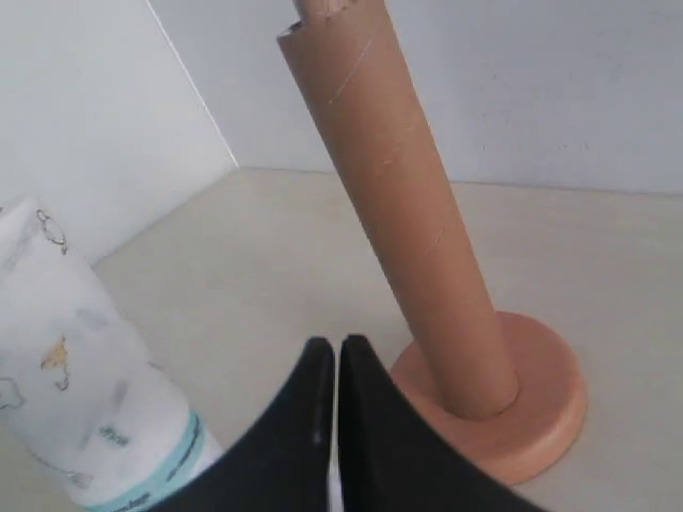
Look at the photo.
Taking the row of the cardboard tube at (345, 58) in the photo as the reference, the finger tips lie below it.
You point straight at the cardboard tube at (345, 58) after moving 0.4 cm to the right and 6.4 cm up.
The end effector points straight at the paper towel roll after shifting 12.8 cm to the left and 11.9 cm down.
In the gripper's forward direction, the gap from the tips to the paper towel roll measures 13.3 cm.
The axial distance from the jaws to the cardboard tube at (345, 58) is 12.5 cm.
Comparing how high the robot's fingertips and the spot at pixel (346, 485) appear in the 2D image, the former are higher.
